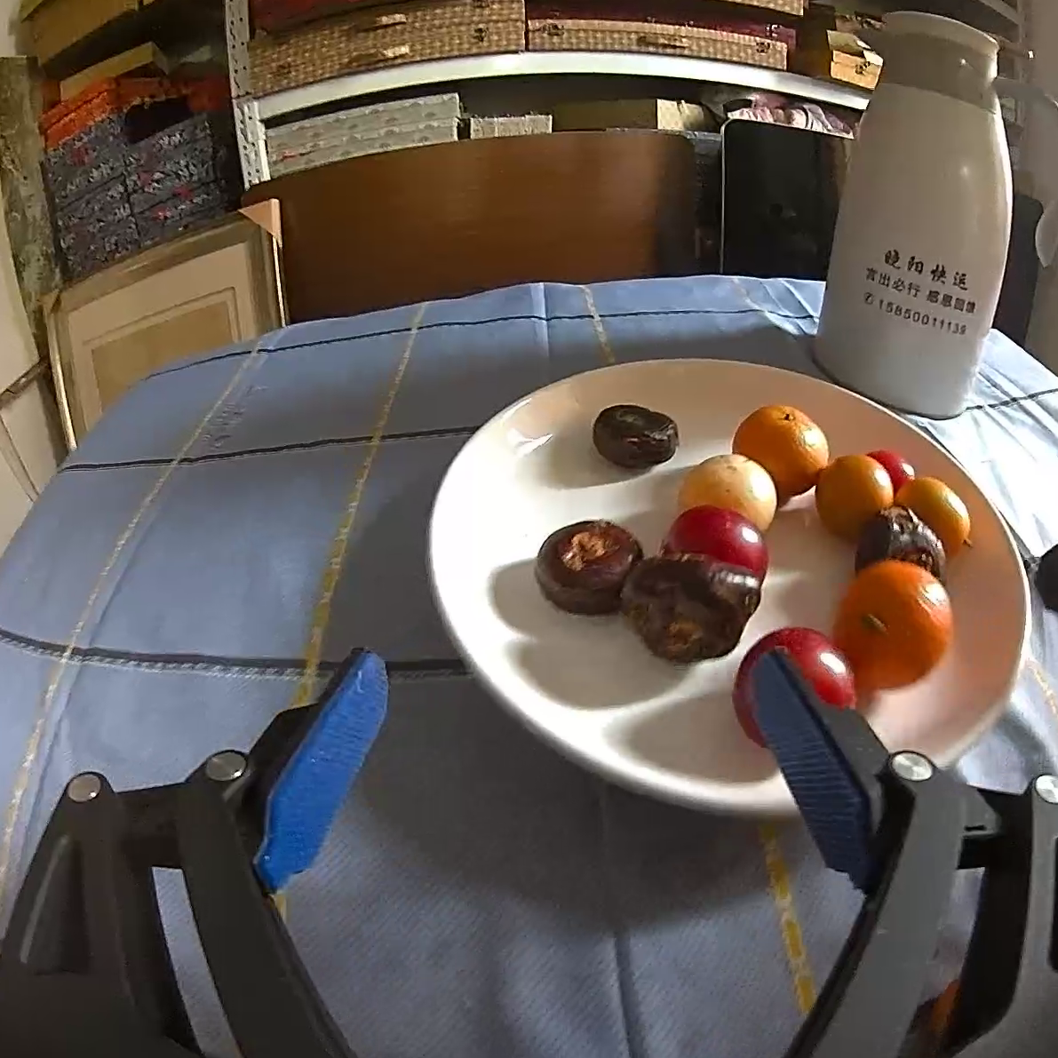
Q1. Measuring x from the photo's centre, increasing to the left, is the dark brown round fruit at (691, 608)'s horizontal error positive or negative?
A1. Negative

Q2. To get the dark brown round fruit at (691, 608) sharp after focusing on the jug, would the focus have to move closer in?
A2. Yes

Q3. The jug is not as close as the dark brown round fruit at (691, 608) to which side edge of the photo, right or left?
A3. Left

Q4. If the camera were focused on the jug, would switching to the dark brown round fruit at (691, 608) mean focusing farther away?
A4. No

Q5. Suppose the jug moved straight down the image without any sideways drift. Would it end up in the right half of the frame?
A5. Yes

